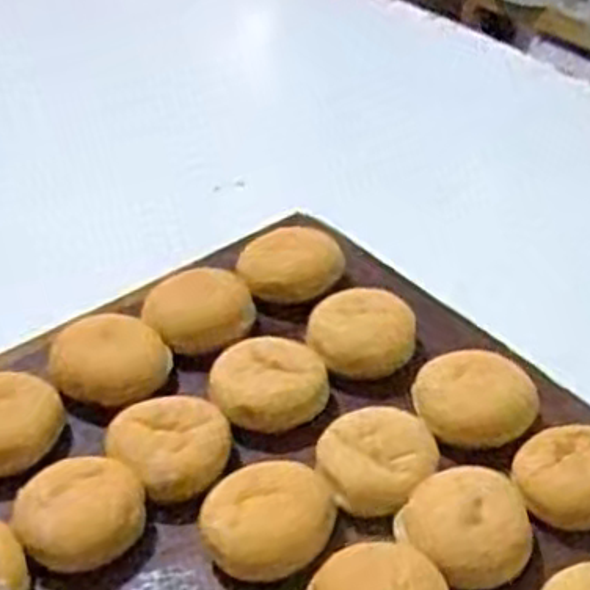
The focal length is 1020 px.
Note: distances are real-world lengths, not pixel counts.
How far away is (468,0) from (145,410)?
208.0 cm

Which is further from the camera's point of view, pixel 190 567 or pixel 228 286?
pixel 228 286

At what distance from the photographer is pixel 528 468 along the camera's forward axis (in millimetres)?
702

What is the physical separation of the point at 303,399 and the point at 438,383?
10.4cm

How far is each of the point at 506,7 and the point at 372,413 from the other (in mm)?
2025

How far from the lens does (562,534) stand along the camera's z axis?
675 mm

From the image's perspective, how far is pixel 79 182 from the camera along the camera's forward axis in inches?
71.25

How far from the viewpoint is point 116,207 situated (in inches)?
67.17

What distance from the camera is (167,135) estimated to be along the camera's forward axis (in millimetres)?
1746

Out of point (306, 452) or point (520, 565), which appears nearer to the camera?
point (520, 565)

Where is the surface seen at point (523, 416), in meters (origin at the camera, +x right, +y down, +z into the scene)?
(0.168, 0.089, 0.739)

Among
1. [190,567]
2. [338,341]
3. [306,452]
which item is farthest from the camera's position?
[338,341]

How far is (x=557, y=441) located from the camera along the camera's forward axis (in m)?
0.71

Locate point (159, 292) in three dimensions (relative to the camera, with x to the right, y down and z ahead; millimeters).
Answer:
(-117, -1, 895)

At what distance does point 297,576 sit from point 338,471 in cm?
8.9

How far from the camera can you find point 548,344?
124.2cm

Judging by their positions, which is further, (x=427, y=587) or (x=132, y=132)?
(x=132, y=132)

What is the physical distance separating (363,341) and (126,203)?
36.83 inches

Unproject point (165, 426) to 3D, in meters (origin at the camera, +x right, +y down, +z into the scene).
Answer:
(-0.094, 0.095, 0.740)

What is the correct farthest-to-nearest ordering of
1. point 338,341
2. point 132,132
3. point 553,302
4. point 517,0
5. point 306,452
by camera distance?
point 517,0 → point 132,132 → point 553,302 → point 338,341 → point 306,452

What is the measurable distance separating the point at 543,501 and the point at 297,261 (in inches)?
12.87

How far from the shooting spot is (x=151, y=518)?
2.315 ft

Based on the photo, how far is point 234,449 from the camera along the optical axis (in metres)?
0.77
